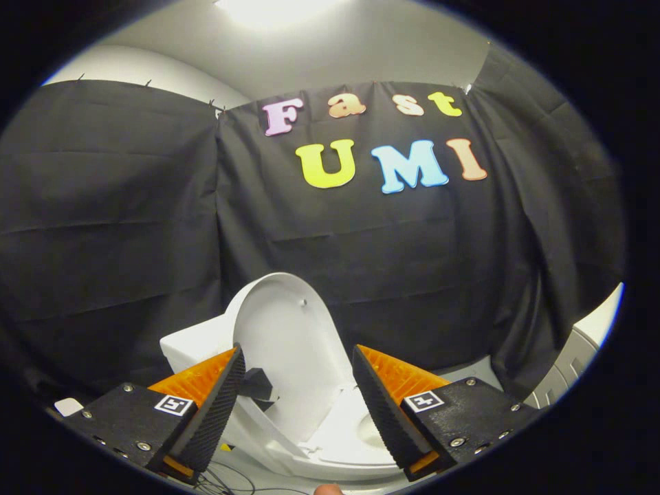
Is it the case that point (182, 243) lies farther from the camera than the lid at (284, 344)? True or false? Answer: true
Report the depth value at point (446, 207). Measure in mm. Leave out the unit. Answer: 1056
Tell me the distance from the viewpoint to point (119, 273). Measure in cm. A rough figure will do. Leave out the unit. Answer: 57
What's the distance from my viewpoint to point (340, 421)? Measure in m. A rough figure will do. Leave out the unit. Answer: 0.36
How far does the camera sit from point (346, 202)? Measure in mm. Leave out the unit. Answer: 1119
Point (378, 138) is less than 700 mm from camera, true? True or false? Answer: false
